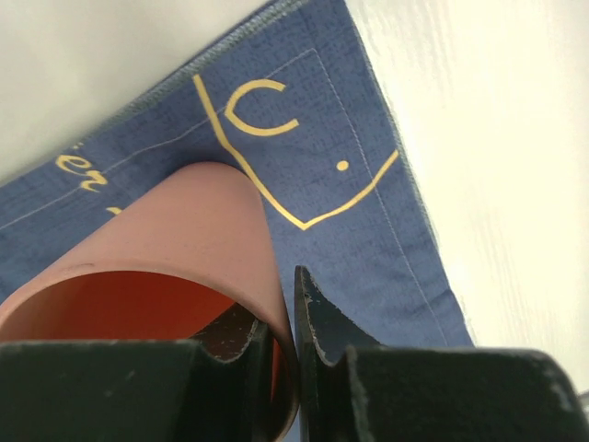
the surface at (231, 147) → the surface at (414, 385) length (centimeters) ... 17.6
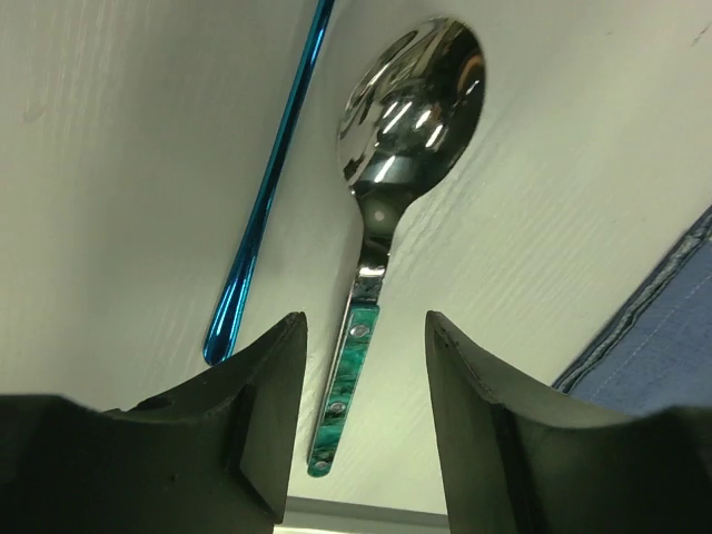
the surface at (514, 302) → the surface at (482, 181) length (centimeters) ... 6.1
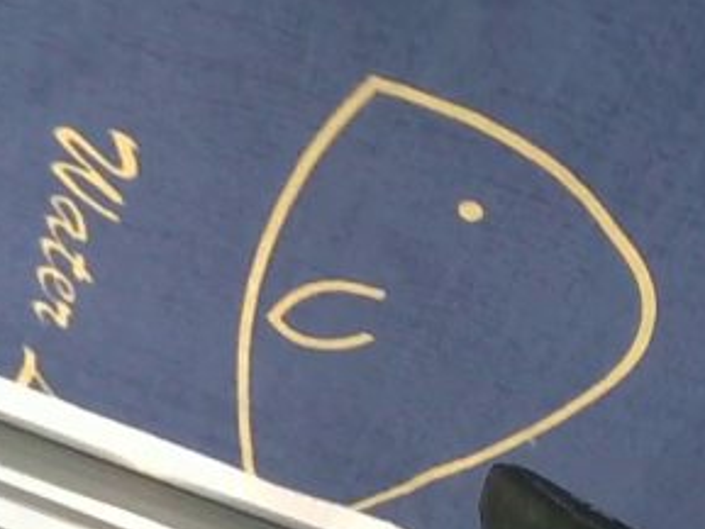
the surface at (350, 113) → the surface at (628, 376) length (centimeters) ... 11.4
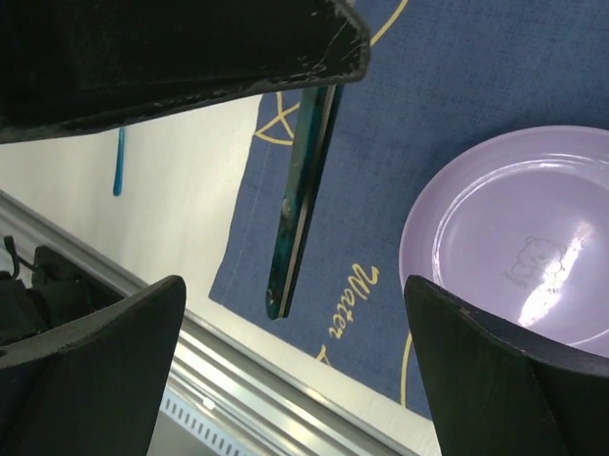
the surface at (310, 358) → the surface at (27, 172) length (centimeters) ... 47.5
